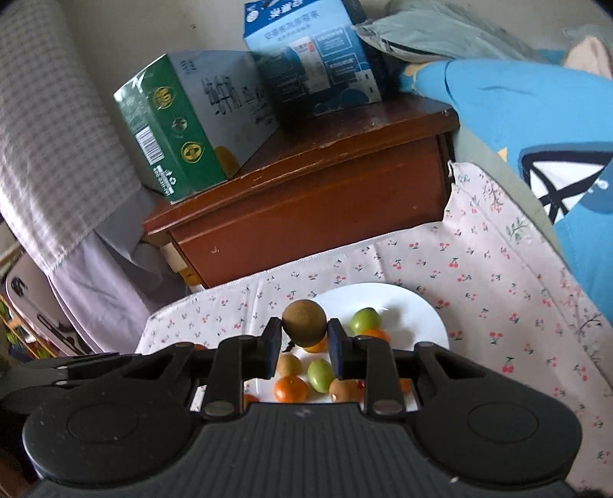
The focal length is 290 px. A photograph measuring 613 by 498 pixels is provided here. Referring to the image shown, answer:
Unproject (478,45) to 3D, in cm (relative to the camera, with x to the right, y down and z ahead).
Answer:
(26.2, -31.8, 27.3)

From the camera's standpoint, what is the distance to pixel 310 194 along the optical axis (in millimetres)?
387

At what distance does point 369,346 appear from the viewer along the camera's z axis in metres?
0.091

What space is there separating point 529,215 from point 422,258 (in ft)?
0.567

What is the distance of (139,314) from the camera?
24.15 inches

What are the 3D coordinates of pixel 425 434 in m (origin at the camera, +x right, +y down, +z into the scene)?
(0.025, 0.036, 0.046)

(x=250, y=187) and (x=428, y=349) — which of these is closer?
(x=428, y=349)

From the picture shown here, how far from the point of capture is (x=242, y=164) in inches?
15.88

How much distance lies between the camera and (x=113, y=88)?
59.0cm

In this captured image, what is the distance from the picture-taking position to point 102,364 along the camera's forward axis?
0.528ft

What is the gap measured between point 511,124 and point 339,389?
285 millimetres

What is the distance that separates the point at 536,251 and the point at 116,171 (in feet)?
2.658

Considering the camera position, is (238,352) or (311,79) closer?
(238,352)

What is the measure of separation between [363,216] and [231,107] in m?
0.271

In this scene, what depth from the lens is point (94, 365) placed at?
0.154 metres

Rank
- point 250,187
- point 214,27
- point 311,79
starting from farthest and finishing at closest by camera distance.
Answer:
1. point 214,27
2. point 311,79
3. point 250,187

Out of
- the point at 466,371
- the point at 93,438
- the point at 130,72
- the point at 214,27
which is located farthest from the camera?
the point at 130,72

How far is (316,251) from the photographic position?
44.9 centimetres

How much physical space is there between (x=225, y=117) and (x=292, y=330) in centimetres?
35.8

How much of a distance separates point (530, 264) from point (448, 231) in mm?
166

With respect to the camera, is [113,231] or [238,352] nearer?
[238,352]

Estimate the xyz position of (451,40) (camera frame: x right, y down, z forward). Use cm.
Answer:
(22.2, -32.5, 28.9)

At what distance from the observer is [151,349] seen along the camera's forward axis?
0.429 metres
